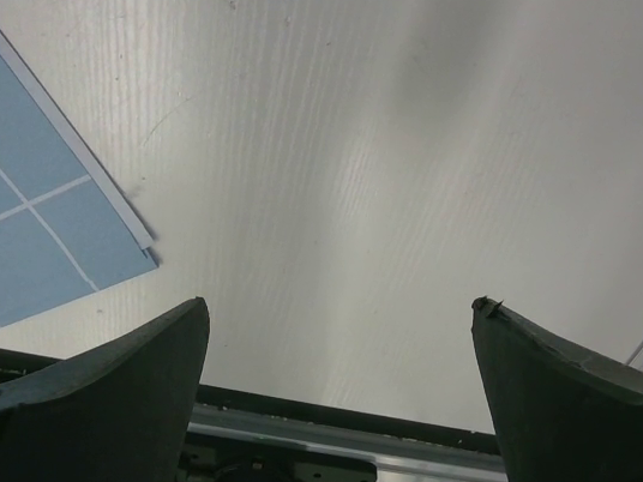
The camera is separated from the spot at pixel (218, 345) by 32.3 cm.
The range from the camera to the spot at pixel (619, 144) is 24.0 cm.
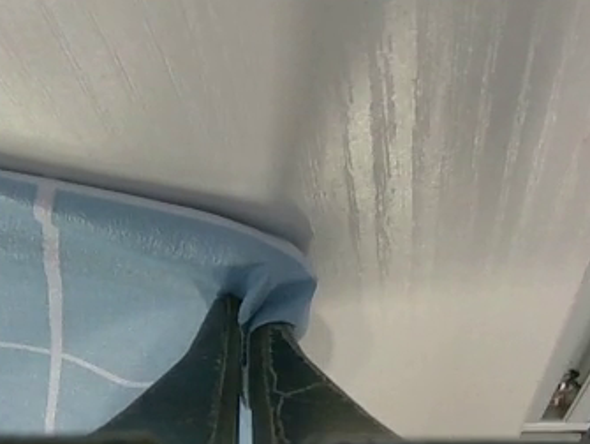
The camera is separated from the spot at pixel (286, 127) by 10.3 cm.
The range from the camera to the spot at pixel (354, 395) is 19.7 cm.
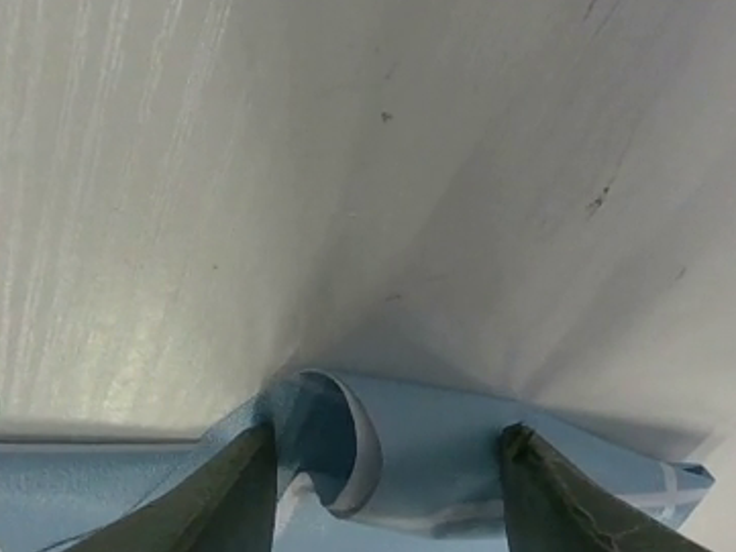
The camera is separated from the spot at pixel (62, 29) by 9.6 cm.
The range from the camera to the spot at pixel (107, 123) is 10.4 cm.
